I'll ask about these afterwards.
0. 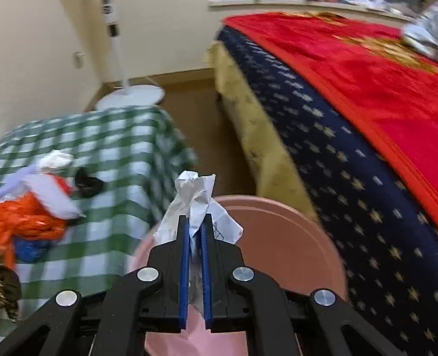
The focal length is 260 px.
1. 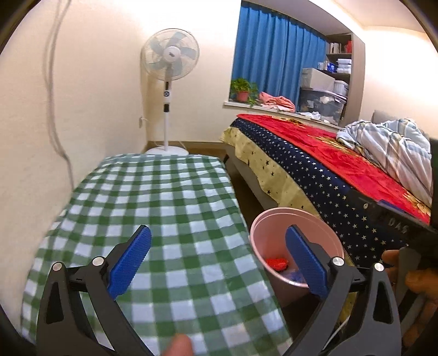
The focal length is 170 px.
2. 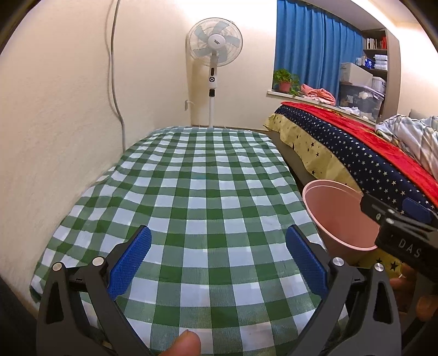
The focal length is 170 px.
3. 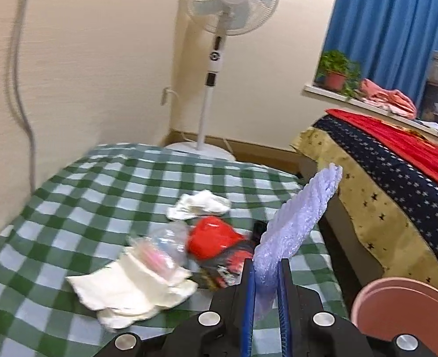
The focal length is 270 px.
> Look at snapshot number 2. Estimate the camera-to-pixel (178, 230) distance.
246 millimeters
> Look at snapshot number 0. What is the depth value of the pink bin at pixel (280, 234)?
366 millimeters
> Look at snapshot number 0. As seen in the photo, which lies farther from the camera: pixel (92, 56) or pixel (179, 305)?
Pixel (92, 56)
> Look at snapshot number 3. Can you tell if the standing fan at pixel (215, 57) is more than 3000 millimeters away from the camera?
No
